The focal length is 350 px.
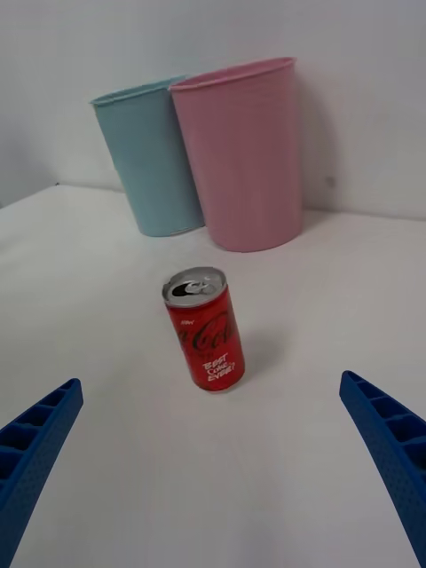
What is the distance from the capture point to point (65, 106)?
32.60 inches

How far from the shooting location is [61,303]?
0.488 m

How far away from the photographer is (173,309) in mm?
263

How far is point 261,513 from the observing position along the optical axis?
0.222 m

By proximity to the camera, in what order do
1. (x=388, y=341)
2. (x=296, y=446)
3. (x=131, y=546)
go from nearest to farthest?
(x=131, y=546) < (x=296, y=446) < (x=388, y=341)

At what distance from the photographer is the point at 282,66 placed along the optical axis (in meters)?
0.375

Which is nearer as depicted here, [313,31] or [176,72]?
[313,31]

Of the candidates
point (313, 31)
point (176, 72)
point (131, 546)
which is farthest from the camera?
point (176, 72)

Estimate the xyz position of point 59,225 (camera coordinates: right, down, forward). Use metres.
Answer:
(-0.324, -0.132, 0.754)

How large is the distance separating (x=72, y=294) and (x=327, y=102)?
44.3 cm

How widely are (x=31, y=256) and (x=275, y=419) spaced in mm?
563

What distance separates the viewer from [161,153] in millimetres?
514

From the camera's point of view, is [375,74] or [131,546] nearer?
[131,546]

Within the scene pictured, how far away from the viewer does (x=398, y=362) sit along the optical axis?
295 mm

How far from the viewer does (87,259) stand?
1.933ft

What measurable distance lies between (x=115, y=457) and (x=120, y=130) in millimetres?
427

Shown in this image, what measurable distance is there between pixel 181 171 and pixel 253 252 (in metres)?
0.171

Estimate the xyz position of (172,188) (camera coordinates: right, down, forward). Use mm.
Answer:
(-57, -153, 546)

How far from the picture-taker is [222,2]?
47.6cm

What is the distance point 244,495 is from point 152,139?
45.5cm

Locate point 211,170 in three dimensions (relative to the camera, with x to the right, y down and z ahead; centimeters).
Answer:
(0.3, -14.8, 44.4)

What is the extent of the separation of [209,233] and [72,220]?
38.5 cm

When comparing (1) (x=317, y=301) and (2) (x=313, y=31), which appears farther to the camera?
(2) (x=313, y=31)
